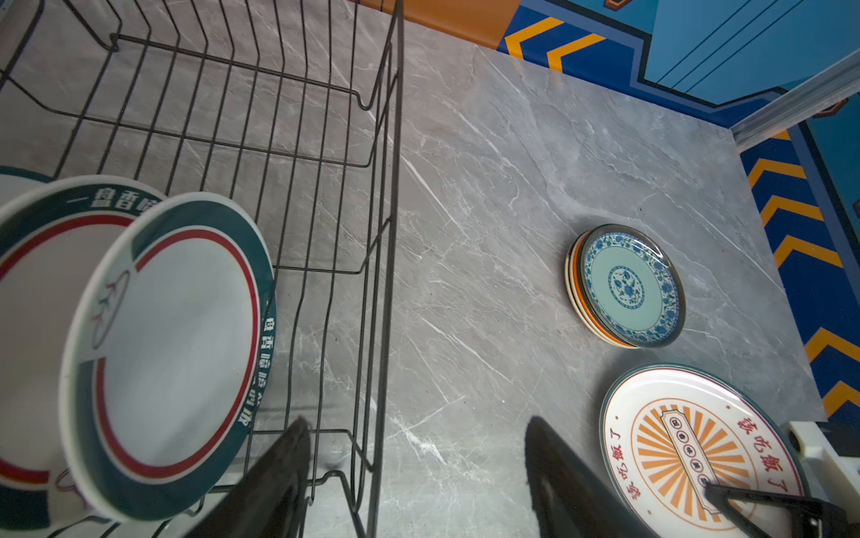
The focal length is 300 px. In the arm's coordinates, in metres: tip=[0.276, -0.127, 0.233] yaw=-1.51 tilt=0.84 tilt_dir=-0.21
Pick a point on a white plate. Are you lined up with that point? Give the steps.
White plate: pixel (64, 221)
Spot straight below the gripper: (350, 397)
Offset right in the image ~ -0.167 m
Offset up in the image ~ 0.091 m
Image right, in the arm's axes = (cos(yaw), sin(yaw)) = (cos(-1.51), sin(-1.51)) = (0.061, -0.998)
Image up, in the arm's axes = (-sin(yaw), cos(yaw)) = (0.998, 0.061)
Move = offset right * image right + offset up * image up = -0.167 * (0.061, -0.998) + 0.091 * (0.998, 0.061) = (0.081, 0.172) m
Target = tip + move = (0.276, -0.127) + (0.081, 0.172) = (0.357, 0.045) m
Distance to move = sqrt(0.081**2 + 0.172**2) = 0.190 m
Lined up (within 0.02 m)? 0.190 >= 0.02, so no
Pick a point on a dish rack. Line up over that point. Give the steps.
Dish rack: pixel (243, 99)
Spot straight below the gripper: (350, 397)
Offset right in the image ~ -0.142 m
Offset up in the image ~ 0.300 m
Image right, in the arm's axes = (cos(yaw), sin(yaw)) = (cos(-1.51), sin(-1.51)) = (0.061, -0.998)
Image up, in the arm's axes = (-sin(yaw), cos(yaw)) = (0.998, 0.061)
Move = offset right * image right + offset up * image up = -0.142 * (0.061, -0.998) + 0.300 * (0.998, 0.061) = (0.291, 0.160) m
Target = tip + move = (0.276, -0.127) + (0.291, 0.160) = (0.567, 0.033) m
Distance to move = sqrt(0.291**2 + 0.160**2) = 0.332 m
Lined up before the move (within 0.02 m)? 0.332 >= 0.02, so no
